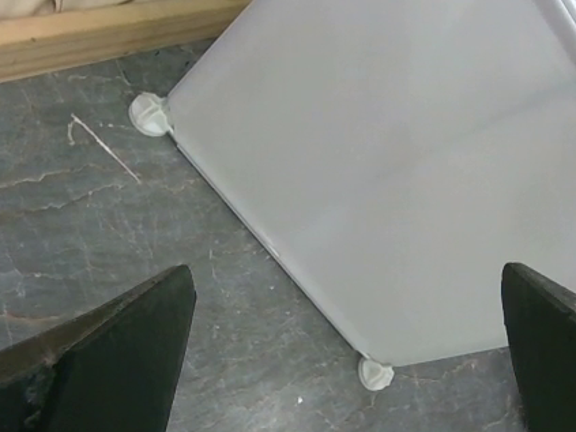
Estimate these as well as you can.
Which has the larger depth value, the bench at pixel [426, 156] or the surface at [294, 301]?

The surface at [294, 301], by depth.

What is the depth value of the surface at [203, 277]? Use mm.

It's 431 mm away.

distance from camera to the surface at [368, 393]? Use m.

Somewhere near 0.490 m.

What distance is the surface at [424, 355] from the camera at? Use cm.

It's roughly 44.4 cm from the lens.

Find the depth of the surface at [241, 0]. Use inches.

The surface at [241, 0] sits about 19.5 in away.

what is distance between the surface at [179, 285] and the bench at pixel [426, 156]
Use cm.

Close to 22.4 cm.

